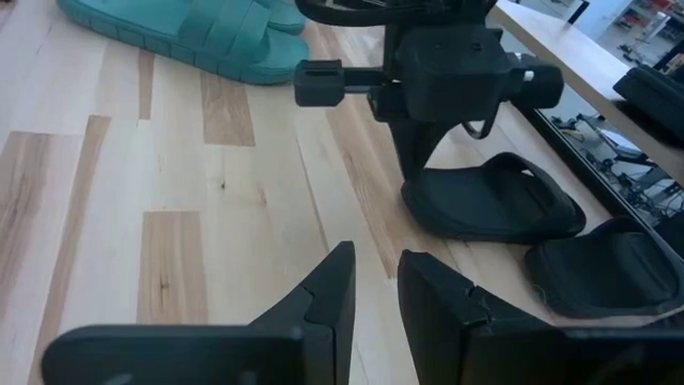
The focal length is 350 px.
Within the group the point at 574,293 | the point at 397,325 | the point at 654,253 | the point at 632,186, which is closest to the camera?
the point at 397,325

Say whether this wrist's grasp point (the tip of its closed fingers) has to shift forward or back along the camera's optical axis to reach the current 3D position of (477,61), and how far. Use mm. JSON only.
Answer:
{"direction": "forward", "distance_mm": 73}

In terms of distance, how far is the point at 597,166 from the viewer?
2802mm

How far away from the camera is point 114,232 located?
0.750ft

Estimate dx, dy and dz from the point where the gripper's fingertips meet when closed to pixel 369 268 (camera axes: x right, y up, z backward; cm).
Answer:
(1.1, -4.2, -17.4)

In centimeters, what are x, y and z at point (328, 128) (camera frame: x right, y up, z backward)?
(-1.6, 7.3, -38.7)

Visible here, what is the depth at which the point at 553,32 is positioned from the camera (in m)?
0.430

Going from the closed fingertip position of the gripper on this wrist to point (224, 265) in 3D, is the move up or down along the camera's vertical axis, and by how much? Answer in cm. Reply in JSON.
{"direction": "down", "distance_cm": 3.1}

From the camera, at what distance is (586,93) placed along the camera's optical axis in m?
0.326

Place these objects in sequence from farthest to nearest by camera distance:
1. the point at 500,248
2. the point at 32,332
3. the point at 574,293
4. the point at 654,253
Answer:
1. the point at 654,253
2. the point at 500,248
3. the point at 574,293
4. the point at 32,332

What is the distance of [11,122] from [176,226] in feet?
0.484

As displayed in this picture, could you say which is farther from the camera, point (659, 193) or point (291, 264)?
point (659, 193)

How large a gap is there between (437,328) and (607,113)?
33.6 centimetres

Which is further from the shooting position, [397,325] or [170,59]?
[170,59]

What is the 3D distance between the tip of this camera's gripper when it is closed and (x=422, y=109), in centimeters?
11.4

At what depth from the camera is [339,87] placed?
0.230m

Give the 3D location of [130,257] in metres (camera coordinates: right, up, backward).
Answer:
(-0.137, -0.040, -0.222)

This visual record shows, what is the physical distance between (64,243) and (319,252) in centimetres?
16.7

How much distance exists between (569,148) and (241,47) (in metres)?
0.512

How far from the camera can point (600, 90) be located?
321mm

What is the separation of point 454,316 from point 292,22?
0.479 m

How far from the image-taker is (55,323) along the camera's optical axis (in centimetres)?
18.6

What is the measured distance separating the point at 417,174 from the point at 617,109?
185 millimetres

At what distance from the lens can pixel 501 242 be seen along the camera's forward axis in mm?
358

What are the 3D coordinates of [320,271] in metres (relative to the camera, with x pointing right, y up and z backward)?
(-0.006, -0.018, -0.083)

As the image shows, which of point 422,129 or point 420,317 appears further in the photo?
point 422,129

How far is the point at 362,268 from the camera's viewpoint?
28.0cm
